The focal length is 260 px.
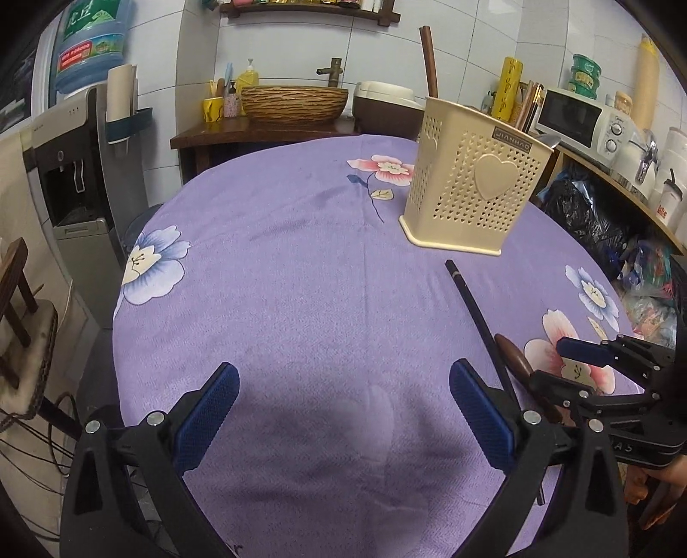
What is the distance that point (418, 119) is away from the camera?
2.249 ft

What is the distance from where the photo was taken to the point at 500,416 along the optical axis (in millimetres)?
66

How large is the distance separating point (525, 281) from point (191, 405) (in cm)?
33.3

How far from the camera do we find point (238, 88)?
797 mm

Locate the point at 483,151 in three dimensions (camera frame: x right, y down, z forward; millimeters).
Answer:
(128, -126, 194)

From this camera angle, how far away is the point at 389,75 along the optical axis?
2.978 ft

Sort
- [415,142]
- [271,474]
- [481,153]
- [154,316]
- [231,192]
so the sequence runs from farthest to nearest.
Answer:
[415,142], [231,192], [481,153], [154,316], [271,474]

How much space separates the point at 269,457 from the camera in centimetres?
11.2

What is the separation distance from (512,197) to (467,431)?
0.236 m

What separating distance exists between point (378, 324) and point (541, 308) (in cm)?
19.7

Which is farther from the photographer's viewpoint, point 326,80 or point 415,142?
point 326,80

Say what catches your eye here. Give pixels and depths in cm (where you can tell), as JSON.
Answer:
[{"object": "holder", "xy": [472, 180], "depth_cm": 21.9}, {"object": "woven basin", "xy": [294, 102], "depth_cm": 63.8}, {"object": "chopstick", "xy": [477, 317], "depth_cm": 20.4}, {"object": "water dispenser", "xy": [81, 142]}, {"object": "microwave", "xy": [576, 117]}, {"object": "stool", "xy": [21, 326]}]

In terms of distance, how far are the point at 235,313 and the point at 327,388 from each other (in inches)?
3.29

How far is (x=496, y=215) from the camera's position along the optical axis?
9.86 inches

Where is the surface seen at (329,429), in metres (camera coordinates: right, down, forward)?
(-0.008, 0.077, 0.130)

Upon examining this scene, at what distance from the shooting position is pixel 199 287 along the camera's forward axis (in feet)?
0.609

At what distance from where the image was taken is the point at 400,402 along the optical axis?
0.481 feet
